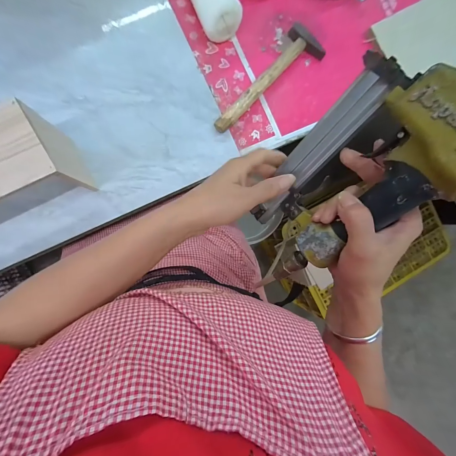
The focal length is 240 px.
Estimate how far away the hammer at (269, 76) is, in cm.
41.4
